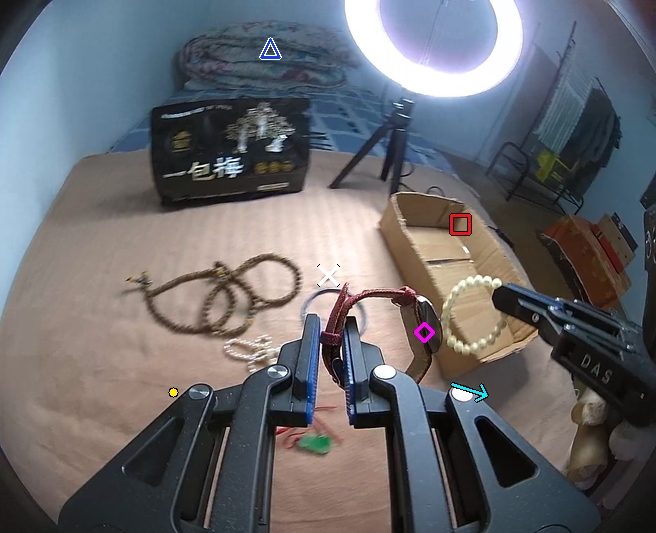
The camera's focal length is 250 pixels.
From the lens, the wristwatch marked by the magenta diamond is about 11 cm away.
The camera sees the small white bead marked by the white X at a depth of 31 cm.
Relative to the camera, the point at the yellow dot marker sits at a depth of 18 cm.
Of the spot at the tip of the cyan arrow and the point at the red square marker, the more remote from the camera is the point at the red square marker.
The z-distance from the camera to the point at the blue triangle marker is 72 cm.
